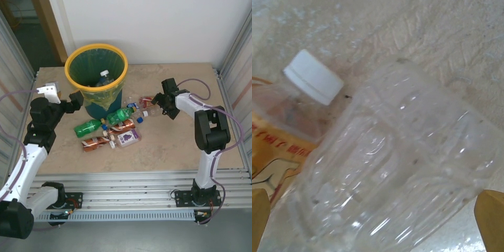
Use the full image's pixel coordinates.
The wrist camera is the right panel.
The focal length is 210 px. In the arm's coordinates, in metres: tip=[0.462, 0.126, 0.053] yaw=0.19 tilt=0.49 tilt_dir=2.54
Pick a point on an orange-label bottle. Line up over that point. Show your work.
Orange-label bottle: at (267, 131)
Going straight down, the gripper lands at: (391, 174)
Offset right in the image ≈ -0.045 m
Offset up in the image ≈ 0.031 m
Image right, in the arm's axes = (cos(yaw), sin(yaw)) = (cos(0.19), sin(0.19)) = (0.982, 0.189)
Image up, in the arm's axes = (-sin(yaw), cos(yaw)) = (-0.189, 0.982)
Move = offset right · image right + offset up · image up = -0.045 · (0.982, 0.189) + 0.031 · (-0.189, 0.982) = (-0.050, 0.022) m
Target = tip + move = (0.462, 0.126) + (-0.050, 0.022) = (0.412, 0.148) m
Distance to move = √((-0.050)² + 0.022²) = 0.055 m
Lined up to begin with (within 0.02 m)? 0.055 ≥ 0.02, so no
